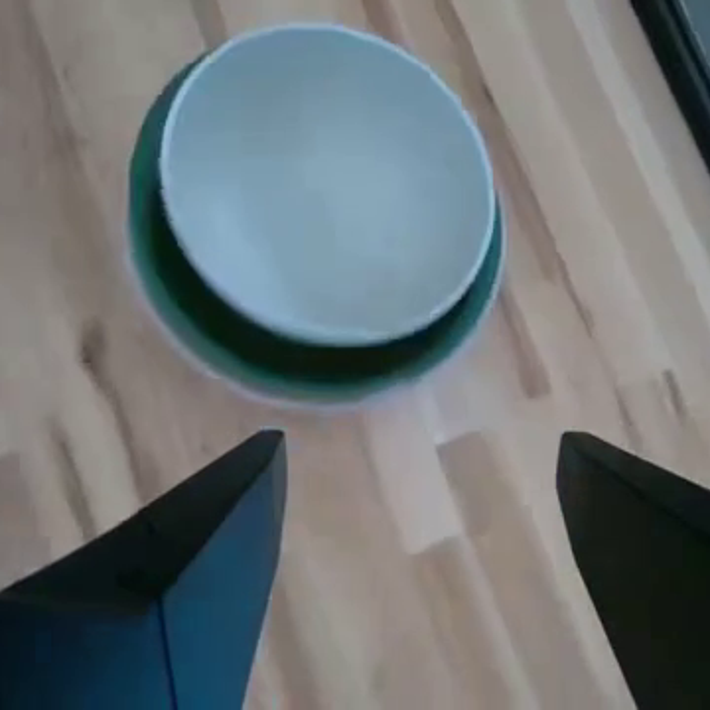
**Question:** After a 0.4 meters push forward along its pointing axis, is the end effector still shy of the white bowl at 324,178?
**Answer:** no

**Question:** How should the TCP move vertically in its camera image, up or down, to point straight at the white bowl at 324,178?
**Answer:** up

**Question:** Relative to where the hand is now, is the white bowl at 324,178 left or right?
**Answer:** left

